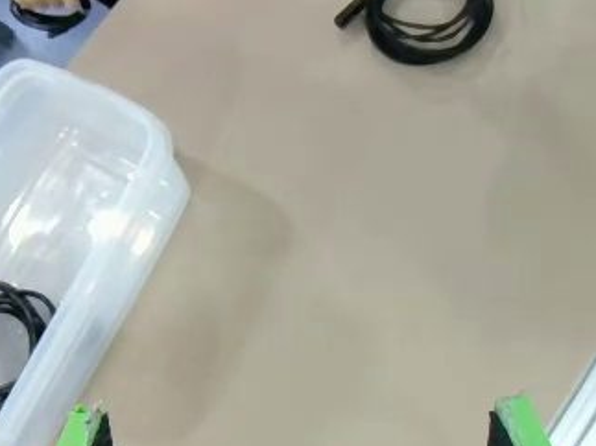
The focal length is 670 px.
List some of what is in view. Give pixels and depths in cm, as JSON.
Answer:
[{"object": "bin", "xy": [111, 152], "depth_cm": 63.1}]

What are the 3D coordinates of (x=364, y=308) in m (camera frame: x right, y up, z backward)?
(0.054, -0.069, -0.538)

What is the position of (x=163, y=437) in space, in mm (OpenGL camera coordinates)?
(-116, -183, -545)

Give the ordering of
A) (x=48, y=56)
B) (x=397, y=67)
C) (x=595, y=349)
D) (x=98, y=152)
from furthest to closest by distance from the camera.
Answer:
(x=48, y=56), (x=98, y=152), (x=397, y=67), (x=595, y=349)

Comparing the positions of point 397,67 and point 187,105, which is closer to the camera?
point 397,67

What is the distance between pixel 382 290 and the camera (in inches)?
21.20

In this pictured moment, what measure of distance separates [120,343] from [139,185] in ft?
0.543

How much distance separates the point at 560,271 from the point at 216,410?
0.303 metres

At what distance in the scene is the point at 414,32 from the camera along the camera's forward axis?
60.3 centimetres

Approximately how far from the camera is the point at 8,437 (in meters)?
0.467

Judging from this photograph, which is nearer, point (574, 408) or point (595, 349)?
point (595, 349)

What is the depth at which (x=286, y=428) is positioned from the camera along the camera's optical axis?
1.715ft

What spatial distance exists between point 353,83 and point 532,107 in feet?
0.535

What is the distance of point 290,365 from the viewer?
53.8 cm

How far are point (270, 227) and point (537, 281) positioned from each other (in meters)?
0.230

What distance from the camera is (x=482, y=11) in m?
0.571

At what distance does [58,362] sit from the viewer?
19.37 inches

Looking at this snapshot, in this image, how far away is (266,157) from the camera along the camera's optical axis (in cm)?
60.2
